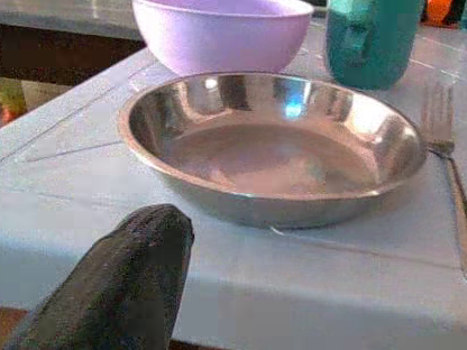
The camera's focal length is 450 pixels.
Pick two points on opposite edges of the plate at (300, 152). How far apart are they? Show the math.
Actual size ≈ 13.5 cm
Opposite edges: (124, 141), (423, 160)
Size in pixels = sqrt((423 - 124)^2 + (160 - 141)^2) = 300 px
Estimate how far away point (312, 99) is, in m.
0.29
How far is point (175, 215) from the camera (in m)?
0.09
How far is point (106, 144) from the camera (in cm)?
24.8
